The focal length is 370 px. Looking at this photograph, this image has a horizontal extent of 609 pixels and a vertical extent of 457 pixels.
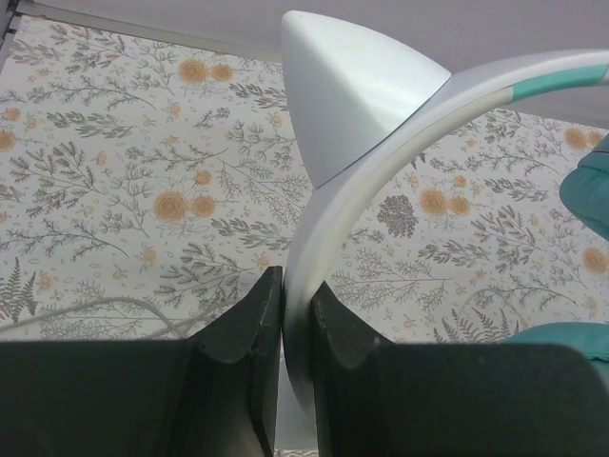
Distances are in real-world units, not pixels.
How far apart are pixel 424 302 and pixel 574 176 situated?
0.39 m

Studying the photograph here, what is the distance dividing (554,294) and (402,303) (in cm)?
23.0

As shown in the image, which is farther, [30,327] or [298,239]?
[30,327]

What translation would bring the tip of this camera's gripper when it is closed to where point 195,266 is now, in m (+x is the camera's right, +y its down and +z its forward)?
(-0.123, 0.024, 0.307)

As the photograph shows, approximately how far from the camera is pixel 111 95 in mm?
497

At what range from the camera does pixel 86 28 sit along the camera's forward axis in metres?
0.52

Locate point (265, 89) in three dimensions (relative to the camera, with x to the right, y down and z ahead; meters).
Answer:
(-0.045, -0.206, 0.536)

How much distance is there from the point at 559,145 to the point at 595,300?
0.25 meters

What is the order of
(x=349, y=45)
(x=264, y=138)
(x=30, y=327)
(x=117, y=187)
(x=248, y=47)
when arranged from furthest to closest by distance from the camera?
(x=248, y=47), (x=264, y=138), (x=117, y=187), (x=30, y=327), (x=349, y=45)

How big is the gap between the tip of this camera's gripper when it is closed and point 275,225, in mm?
338

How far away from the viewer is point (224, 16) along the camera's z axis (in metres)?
0.53

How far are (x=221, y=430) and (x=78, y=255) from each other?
45.9cm

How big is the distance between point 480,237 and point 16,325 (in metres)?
0.59

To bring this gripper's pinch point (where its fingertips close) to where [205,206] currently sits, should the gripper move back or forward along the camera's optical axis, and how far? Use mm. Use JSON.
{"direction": "forward", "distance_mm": 328}

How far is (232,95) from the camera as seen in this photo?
0.53 m

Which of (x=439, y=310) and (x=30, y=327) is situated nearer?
(x=30, y=327)

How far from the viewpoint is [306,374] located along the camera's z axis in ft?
0.40

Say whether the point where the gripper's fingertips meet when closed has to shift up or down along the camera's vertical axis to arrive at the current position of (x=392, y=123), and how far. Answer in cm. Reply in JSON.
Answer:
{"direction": "up", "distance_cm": 4.7}

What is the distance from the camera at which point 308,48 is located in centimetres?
10.6

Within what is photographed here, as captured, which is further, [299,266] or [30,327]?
[30,327]

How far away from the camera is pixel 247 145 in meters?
0.51

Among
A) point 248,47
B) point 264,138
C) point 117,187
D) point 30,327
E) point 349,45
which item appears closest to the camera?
point 349,45

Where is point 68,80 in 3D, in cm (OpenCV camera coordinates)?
(-30.6, -20.2, 49.3)

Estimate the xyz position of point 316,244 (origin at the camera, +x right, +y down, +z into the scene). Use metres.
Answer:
(0.006, 0.004, 0.111)

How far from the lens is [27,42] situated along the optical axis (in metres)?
0.50

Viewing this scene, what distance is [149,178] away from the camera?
18.72 inches

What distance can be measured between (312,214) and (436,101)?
47mm
